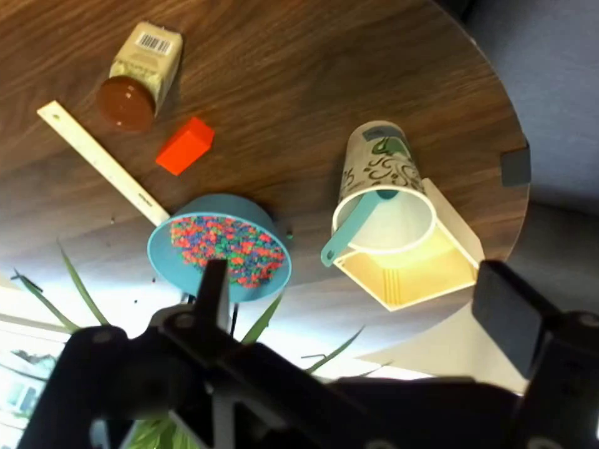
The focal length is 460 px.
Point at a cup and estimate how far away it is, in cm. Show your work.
Position in the image: (398, 226)
Opposite edges: (377, 254), (402, 131)
Size in pixels = √((402 - 377)² + (254 - 131)²) = 126 px
Actual size ≈ 12.4 cm
Distance = focal length × actual size / size in pixels = 460 × 12.4 / 126 = 45.3 cm
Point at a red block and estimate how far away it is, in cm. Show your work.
Position in the image: (187, 145)
Opposite edges: (164, 167), (207, 126)
Size in pixels = √((207 - 164)² + (167 - 126)²) = 59 px
Actual size ≈ 6.5 cm
Distance = focal length × actual size / size in pixels = 460 × 6.5 / 59 = 50.7 cm
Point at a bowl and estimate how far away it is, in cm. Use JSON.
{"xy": [220, 204], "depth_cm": 51.7}
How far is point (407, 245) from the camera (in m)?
0.425
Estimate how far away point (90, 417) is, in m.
0.082
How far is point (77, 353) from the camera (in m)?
0.100
